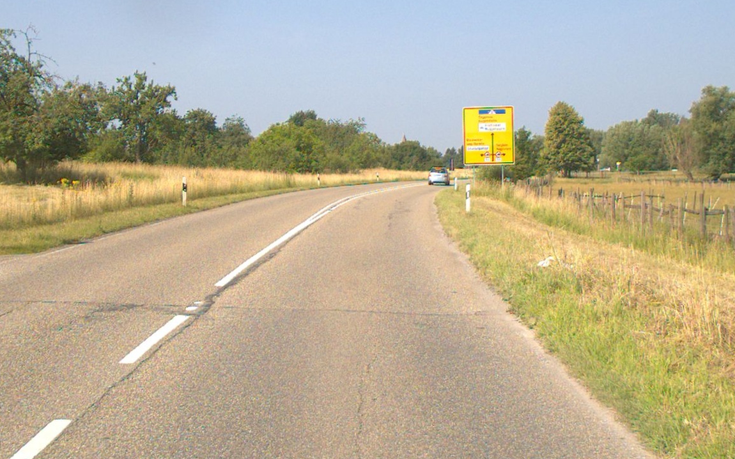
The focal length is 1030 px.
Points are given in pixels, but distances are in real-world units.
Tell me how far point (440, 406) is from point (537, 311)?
4.24 meters

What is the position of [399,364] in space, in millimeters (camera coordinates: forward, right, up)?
(8562, 261, -1058)

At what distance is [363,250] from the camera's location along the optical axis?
20403 millimetres

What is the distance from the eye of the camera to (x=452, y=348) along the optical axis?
9.47 metres

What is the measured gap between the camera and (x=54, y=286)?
13.3 m

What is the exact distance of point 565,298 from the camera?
11.1m

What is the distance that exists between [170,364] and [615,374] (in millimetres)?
3441

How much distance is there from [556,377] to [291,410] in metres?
2.47

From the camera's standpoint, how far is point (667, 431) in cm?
622

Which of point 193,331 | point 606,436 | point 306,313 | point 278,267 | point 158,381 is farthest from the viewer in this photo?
point 278,267

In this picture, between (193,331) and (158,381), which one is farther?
(193,331)

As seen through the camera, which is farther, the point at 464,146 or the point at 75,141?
the point at 464,146

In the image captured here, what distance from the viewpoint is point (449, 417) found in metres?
6.87

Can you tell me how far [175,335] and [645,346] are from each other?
13.8 feet

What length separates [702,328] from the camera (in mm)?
9146

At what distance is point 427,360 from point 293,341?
1.36 metres

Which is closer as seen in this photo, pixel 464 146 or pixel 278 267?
pixel 278 267

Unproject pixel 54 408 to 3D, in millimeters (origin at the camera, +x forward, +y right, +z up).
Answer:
(6550, -1984, -1083)

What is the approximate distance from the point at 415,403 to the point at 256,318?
13.4 ft

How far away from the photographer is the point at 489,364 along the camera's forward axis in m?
8.73

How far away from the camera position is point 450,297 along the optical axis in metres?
13.4

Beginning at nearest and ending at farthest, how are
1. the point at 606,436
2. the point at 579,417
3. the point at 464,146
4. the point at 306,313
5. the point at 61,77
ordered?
the point at 606,436 → the point at 579,417 → the point at 306,313 → the point at 61,77 → the point at 464,146

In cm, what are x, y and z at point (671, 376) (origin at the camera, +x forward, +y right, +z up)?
(754, 218, -101)
